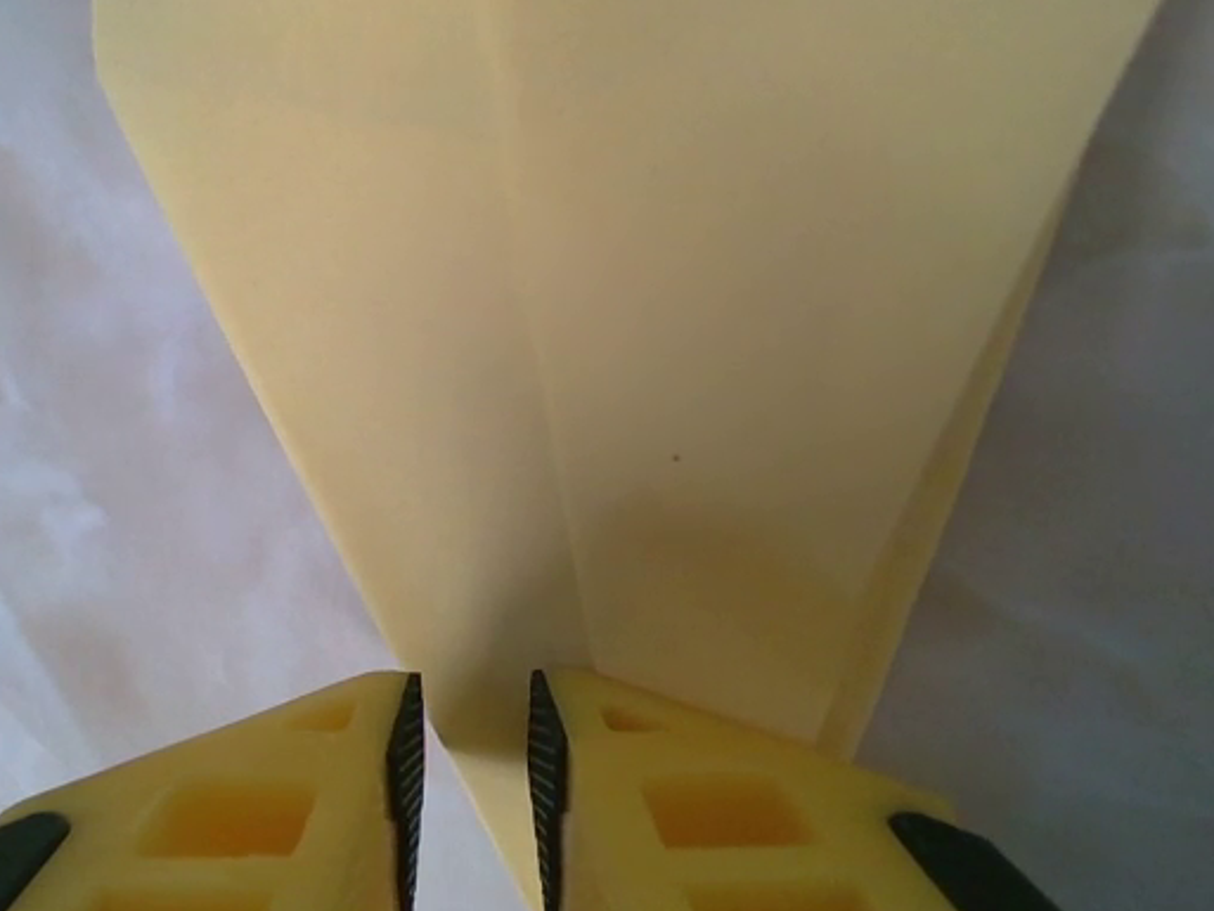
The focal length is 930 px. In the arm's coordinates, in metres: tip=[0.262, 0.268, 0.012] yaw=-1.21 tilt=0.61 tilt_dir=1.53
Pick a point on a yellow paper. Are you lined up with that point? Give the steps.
Yellow paper: at (609, 178)
Where the gripper would land, going straight down: (498, 701)
Error right in the image ≈ 0.011 m
Error up in the image ≈ 0.052 m
Image right, in the arm's axes = (cos(yaw), sin(yaw)) = (cos(-1.21), sin(-1.21)) = (0.353, -0.936)
Image up, in the arm's axes = (-sin(yaw), cos(yaw)) = (0.936, 0.353)
Move = error right · image right + error up · image up = 0.011 · (0.353, -0.936) + 0.052 · (0.936, 0.353) = (0.053, 0.008) m
New position = tip + move = (0.262, 0.268) + (0.053, 0.008) = (0.315, 0.276) m
Distance to move = √(0.053² + 0.008²) = 0.054 m
Lined up (within 0.02 m)? 0.054 ≥ 0.02, so no
